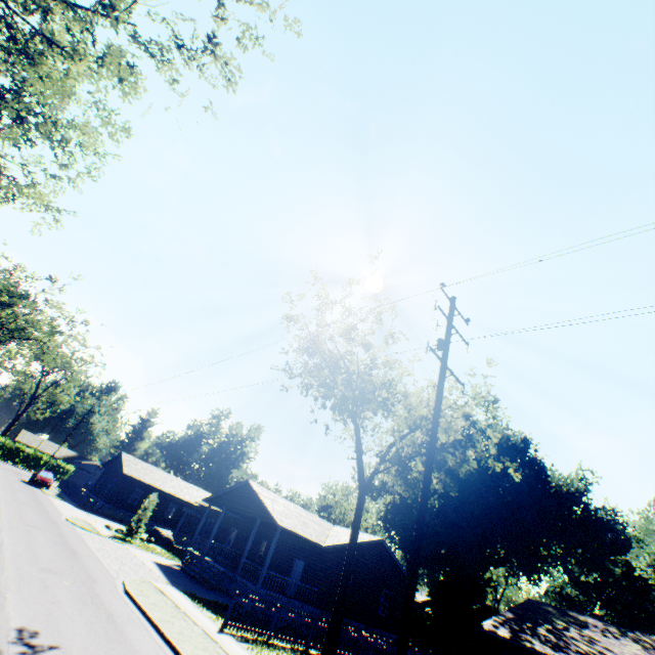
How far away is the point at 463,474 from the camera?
19.2 meters

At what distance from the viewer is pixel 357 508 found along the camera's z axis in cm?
1795

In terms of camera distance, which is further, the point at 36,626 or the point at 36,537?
the point at 36,537

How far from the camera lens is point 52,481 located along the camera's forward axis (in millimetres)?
37656

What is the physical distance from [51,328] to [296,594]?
151 feet

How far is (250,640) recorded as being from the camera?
13453mm

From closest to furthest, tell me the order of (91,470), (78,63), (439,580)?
(78,63), (439,580), (91,470)

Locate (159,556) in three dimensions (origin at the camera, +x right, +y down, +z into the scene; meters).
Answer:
(-12.74, 17.31, 24.78)

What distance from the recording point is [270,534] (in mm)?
28219

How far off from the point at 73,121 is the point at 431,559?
50073 mm

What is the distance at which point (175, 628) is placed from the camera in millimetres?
10789

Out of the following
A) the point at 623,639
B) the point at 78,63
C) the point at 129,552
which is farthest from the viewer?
the point at 129,552

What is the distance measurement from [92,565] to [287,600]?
38.6 ft

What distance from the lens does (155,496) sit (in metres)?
28.2

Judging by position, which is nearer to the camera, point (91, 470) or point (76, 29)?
point (76, 29)

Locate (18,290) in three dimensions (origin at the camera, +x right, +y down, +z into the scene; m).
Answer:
(-40.28, -4.88, 42.75)

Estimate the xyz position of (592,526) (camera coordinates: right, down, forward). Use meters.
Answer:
(29.49, 22.19, 36.50)

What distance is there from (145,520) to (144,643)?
862 inches

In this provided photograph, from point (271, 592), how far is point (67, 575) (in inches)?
490

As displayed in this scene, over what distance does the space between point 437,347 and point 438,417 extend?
2508 mm

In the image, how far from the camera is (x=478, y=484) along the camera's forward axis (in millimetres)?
38094

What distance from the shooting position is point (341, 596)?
15547 millimetres

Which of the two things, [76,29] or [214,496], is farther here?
[214,496]
